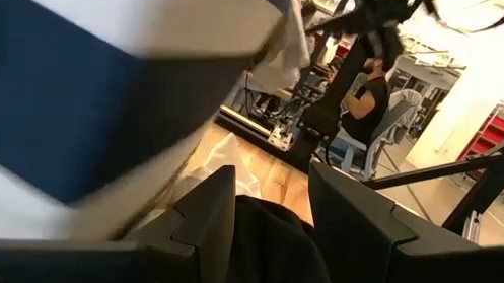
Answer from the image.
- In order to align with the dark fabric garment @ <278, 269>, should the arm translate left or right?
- The dark fabric garment @ <278, 269> is positioned to the gripper's right.
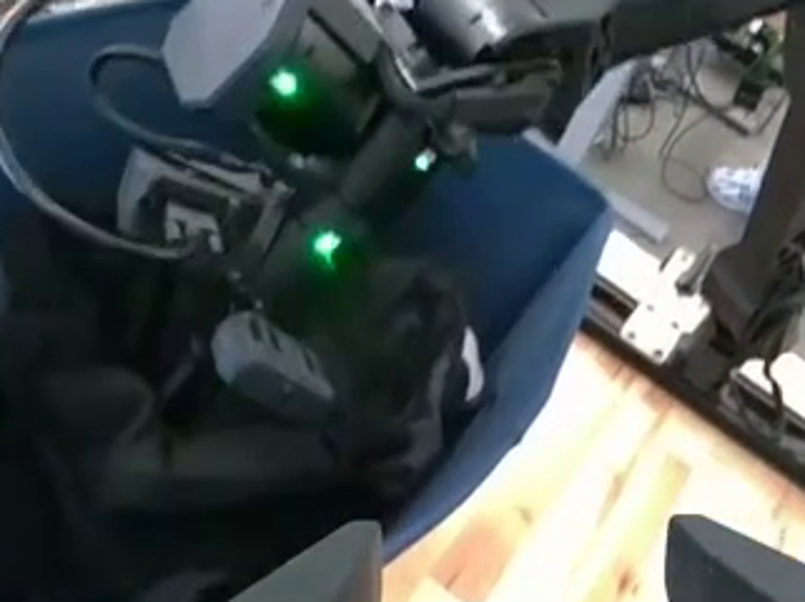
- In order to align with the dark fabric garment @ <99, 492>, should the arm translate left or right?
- The dark fabric garment @ <99, 492> is positioned to the gripper's left.
